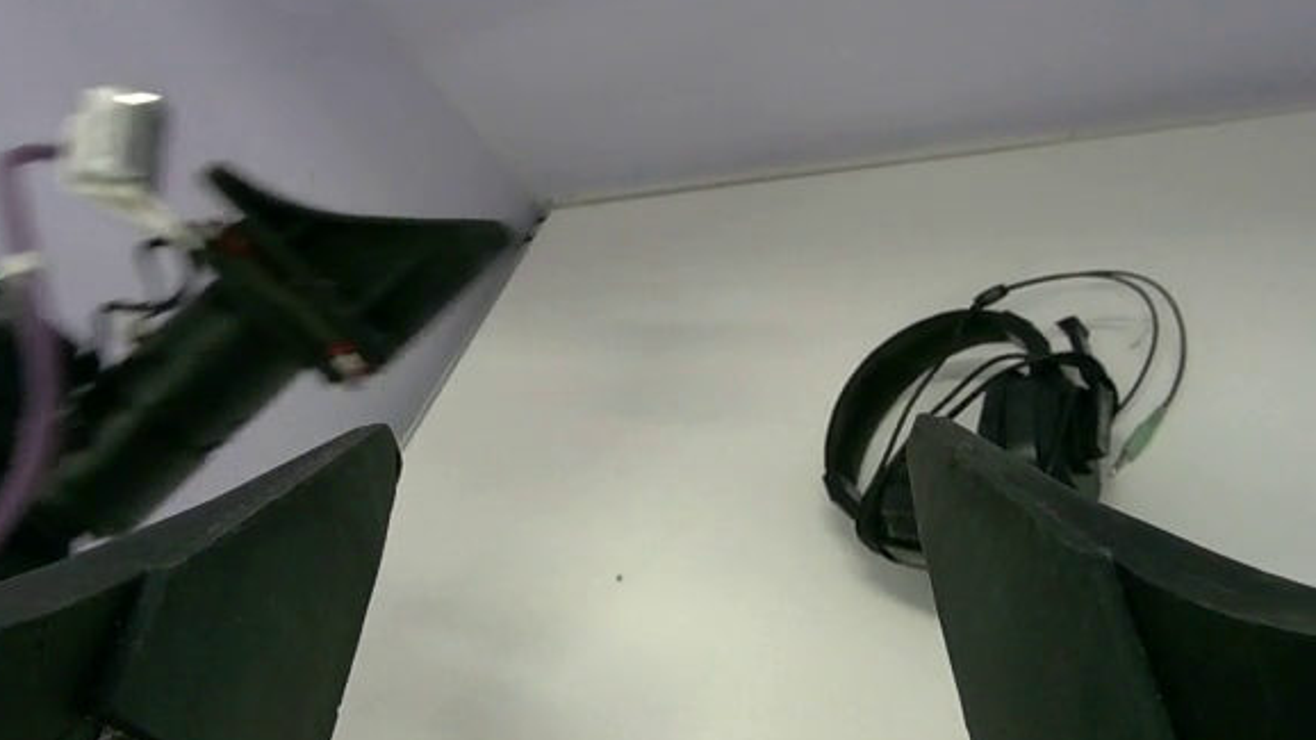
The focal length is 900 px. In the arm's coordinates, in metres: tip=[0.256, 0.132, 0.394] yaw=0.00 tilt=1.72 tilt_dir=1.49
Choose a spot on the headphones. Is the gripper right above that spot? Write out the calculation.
Headphones: at (1050, 404)
Going straight down, the gripper lands: below the image
Gap right in the image: about 0.056 m
Gap up in the image: about 0.227 m
Image right, in the arm's axes = (cos(yaw), sin(yaw)) = (cos(0.00), sin(0.00)) = (1.000, 0.000)
Image up, in the arm's axes = (-sin(yaw), cos(yaw)) = (0.000, 1.000)
Move = gap right * image right + gap up * image up = 0.056 * (1.000, 0.000) + 0.227 * (0.000, 1.000) = (0.056, 0.227) m
Target = tip + move = (0.256, 0.132) + (0.056, 0.227) = (0.312, 0.359) m
Distance to move = sqrt(0.056^2 + 0.227^2) = 0.234 m
Lined up (within 0.02 m)? 0.234 >= 0.02, so no
